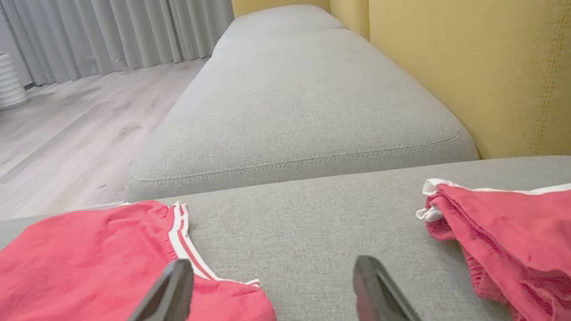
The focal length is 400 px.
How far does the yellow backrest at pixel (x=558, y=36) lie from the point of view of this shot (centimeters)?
It's roughly 49 centimeters from the lens.

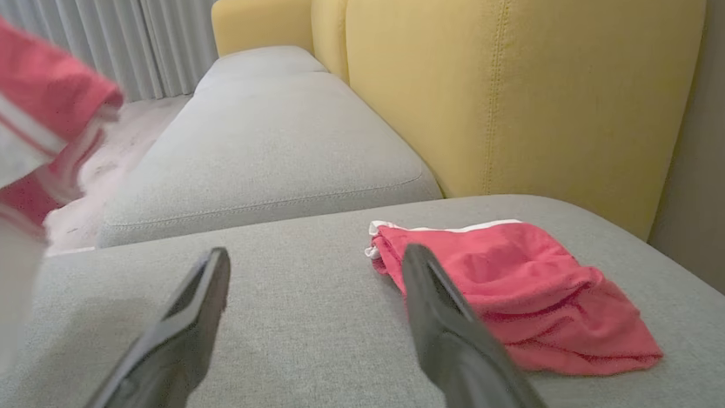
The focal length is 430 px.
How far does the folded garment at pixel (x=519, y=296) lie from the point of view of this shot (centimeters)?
It's roughly 25 centimeters from the lens.

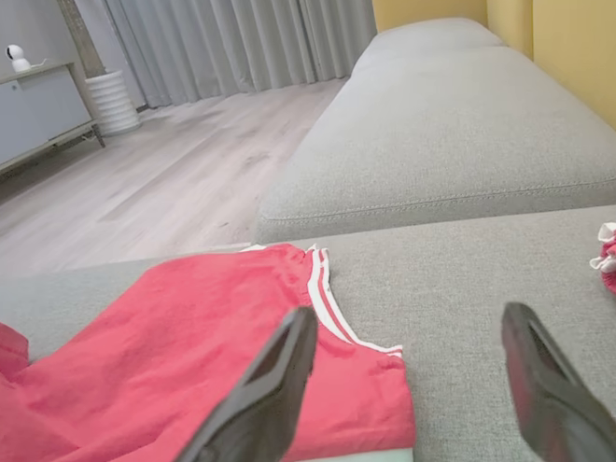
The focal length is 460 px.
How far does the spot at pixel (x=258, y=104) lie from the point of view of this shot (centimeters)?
It's roughly 342 centimeters from the lens.

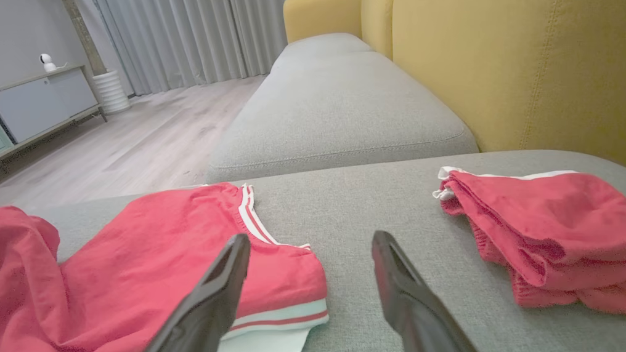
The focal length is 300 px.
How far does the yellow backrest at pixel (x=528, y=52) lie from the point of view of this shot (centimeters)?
It's roughly 48 centimeters from the lens.

